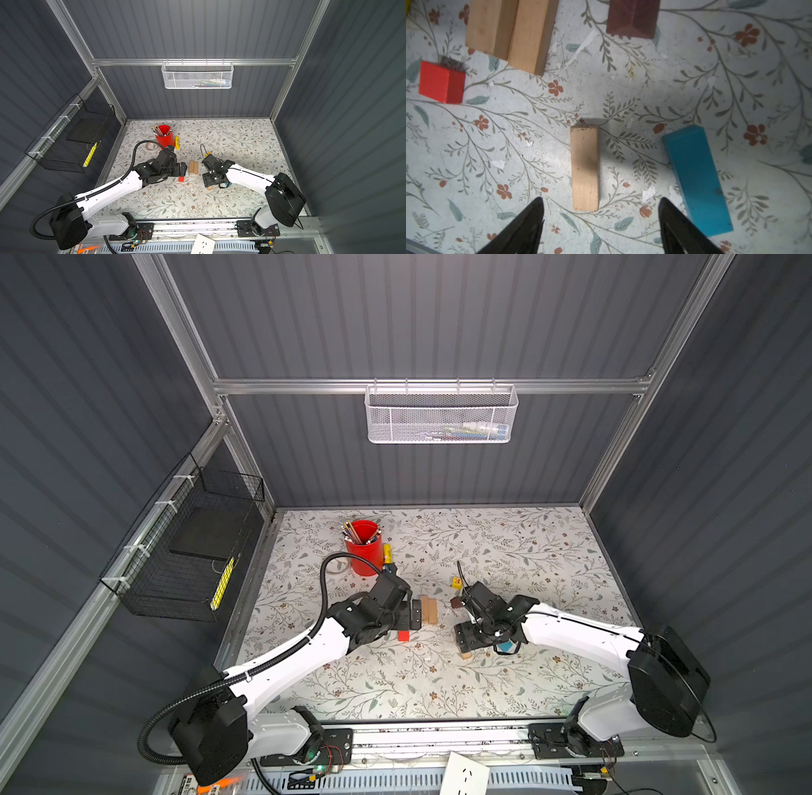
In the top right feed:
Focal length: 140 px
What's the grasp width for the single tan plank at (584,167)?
0.026 meters.
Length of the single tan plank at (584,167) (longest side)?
0.077 meters.
